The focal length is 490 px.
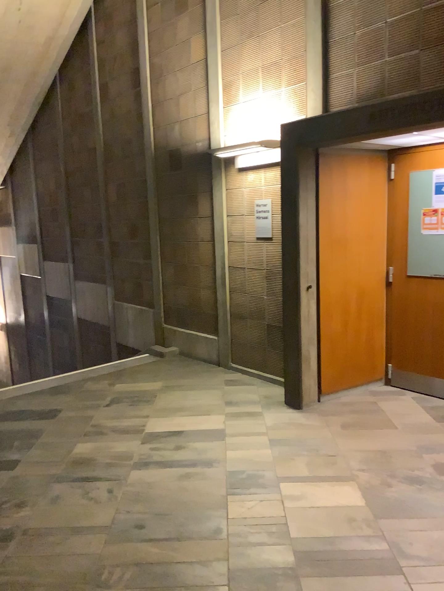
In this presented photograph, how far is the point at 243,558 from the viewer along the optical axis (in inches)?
88.1

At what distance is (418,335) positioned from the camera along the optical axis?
13.6 ft

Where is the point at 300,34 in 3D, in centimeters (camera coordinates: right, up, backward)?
(63, 202, -390)

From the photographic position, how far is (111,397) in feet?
14.4

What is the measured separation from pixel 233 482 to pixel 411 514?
3.18 feet

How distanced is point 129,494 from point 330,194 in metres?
2.69

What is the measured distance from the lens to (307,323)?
3980mm

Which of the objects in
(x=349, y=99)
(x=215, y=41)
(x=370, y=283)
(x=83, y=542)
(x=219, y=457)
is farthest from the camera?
(x=215, y=41)

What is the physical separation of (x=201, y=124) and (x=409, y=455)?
358cm

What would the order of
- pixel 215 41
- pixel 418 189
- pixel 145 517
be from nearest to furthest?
pixel 145 517 → pixel 418 189 → pixel 215 41

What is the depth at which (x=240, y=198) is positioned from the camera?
4688 millimetres

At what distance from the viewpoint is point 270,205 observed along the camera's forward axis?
4375mm

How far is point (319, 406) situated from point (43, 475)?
215 cm

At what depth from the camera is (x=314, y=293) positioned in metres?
3.99

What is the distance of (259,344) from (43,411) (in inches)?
78.4

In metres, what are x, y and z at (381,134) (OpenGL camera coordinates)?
(1.04, 1.01, -3.19)

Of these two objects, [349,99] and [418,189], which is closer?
[349,99]

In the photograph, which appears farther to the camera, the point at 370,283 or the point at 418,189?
the point at 370,283

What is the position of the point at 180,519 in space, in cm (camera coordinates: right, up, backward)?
(-21, -119, -253)

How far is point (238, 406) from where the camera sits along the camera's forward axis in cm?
407

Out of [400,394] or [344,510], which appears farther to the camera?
[400,394]

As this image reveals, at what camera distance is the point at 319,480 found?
2.88 meters

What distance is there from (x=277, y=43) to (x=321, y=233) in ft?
5.36
